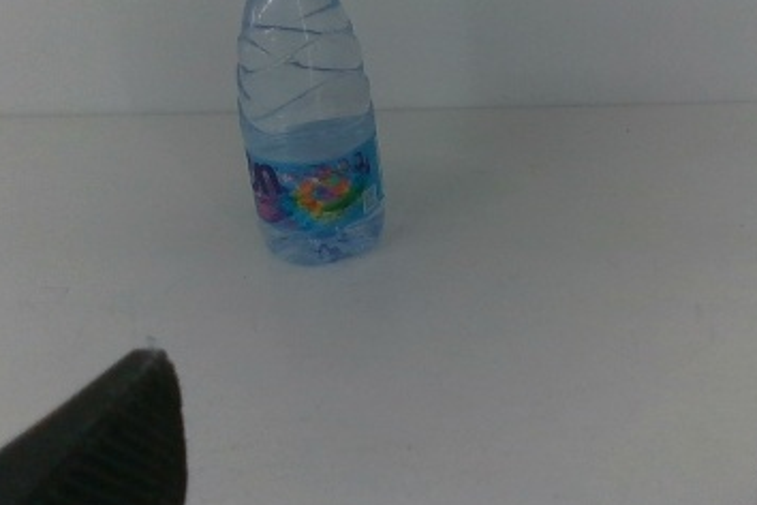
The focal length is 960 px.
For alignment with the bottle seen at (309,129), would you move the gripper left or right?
left
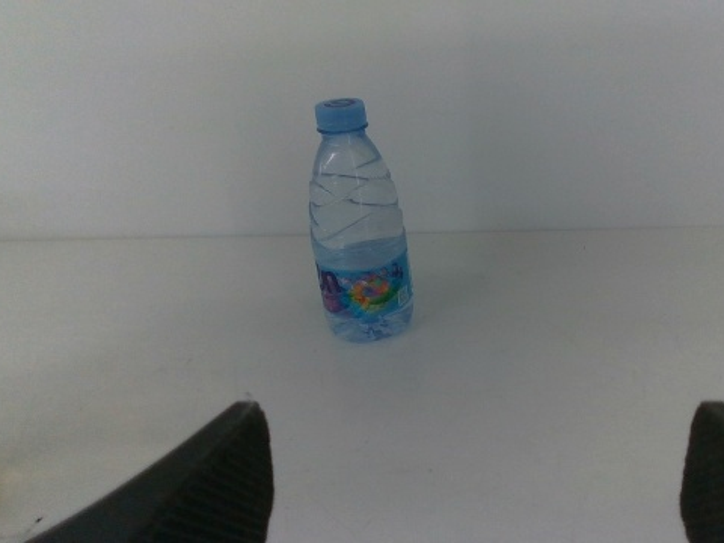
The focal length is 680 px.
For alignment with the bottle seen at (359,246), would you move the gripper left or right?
left
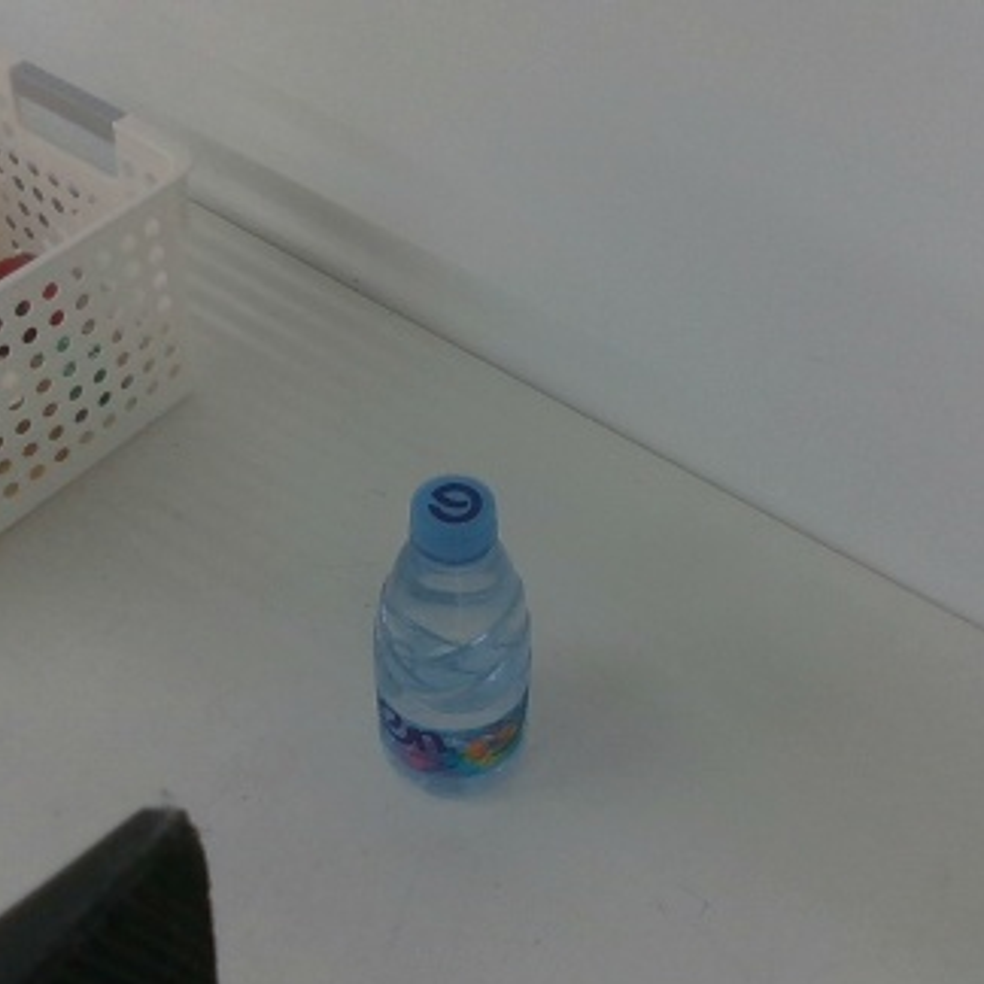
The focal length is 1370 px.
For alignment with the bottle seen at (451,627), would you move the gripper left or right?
left
